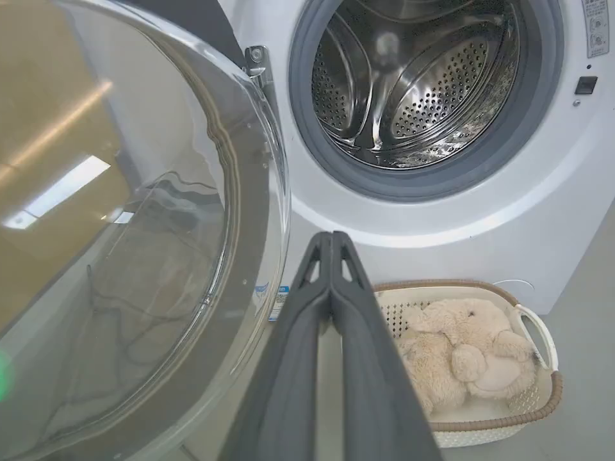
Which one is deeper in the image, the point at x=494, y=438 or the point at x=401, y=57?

point at x=401, y=57

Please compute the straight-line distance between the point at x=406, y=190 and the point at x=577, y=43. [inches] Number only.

10.8

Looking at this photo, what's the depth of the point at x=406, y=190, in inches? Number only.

18.8

